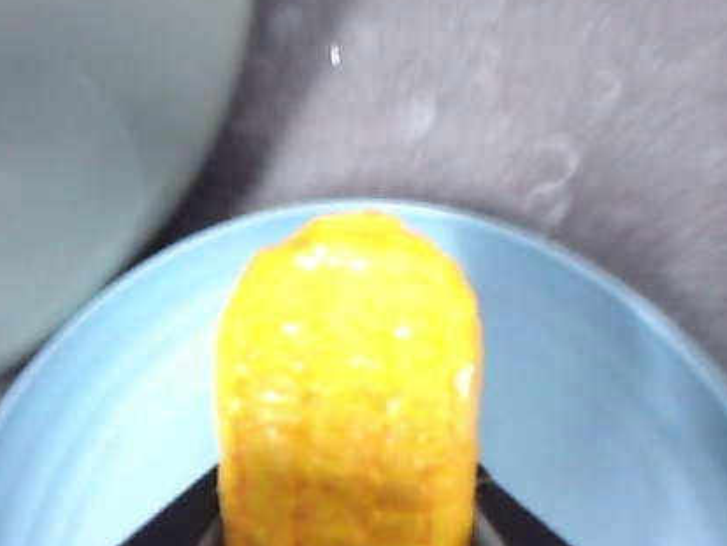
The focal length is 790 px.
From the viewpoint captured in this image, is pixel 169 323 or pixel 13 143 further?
pixel 169 323

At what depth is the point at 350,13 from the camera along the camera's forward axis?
0.799ft

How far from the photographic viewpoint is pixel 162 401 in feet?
0.687

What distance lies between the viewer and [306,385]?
95 mm

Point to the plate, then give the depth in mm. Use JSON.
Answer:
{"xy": [647, 432], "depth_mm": 173}

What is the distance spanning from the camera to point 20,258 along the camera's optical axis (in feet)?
0.592

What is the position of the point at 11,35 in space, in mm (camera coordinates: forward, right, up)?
(152, -67, 45)

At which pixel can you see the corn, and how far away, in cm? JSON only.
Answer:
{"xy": [348, 485], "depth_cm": 9.3}

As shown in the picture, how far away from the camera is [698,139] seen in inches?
7.86

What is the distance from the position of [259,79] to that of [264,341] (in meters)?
0.163

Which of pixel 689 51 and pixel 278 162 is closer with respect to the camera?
pixel 689 51

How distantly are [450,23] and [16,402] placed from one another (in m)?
0.158

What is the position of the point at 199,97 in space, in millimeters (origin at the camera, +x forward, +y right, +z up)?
(204, -42, 44)

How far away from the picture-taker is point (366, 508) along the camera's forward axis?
0.306ft

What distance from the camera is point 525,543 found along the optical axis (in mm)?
98

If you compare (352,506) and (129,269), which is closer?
(352,506)

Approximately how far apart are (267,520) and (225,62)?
146mm

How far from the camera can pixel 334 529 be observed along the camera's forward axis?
0.093 m

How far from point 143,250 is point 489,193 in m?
0.094
